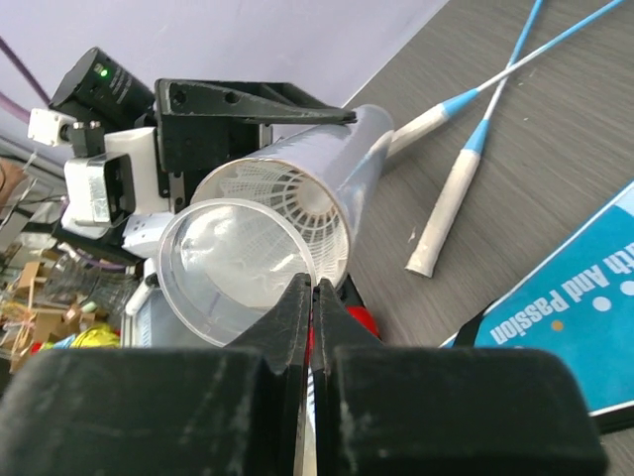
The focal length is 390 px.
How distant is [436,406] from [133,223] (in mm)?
619

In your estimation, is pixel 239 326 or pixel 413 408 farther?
pixel 239 326

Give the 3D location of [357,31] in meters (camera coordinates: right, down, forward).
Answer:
(0.069, -0.370, 0.691)

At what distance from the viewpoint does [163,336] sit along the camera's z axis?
2.541 feet

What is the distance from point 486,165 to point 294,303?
1.370 ft

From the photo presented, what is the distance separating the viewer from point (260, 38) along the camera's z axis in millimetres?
653

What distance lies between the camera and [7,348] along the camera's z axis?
310.6 cm

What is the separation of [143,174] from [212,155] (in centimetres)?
4.9

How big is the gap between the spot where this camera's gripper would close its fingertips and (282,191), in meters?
0.066

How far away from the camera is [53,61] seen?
58.7 centimetres

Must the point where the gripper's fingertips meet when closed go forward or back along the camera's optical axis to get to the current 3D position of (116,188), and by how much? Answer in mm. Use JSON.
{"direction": "forward", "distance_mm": 93}

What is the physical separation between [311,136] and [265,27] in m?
0.519

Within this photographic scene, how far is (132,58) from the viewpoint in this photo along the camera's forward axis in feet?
2.021

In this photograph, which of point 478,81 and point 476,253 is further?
point 478,81

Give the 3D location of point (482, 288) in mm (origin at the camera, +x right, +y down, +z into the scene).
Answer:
(172, 53, 404)

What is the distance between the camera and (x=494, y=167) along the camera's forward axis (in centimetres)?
45.0

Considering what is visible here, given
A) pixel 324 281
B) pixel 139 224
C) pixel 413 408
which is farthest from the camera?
pixel 139 224

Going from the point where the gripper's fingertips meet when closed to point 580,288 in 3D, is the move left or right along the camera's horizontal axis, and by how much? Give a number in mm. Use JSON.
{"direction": "right", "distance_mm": 225}

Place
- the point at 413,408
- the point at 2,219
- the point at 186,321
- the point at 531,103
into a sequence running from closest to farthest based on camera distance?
the point at 413,408 → the point at 186,321 → the point at 531,103 → the point at 2,219

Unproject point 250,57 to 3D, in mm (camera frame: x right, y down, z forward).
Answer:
(-119, -313, 670)

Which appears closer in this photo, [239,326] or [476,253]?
[239,326]

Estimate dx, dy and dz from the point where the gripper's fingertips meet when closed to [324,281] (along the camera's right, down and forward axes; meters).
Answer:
(0.005, -0.003, -0.014)

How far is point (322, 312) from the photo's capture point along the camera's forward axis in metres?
0.103

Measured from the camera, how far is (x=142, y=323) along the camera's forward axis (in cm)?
85.7

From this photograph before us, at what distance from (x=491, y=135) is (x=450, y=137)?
55mm

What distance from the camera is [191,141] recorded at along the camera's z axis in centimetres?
26.7

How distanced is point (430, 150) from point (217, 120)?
1.118ft
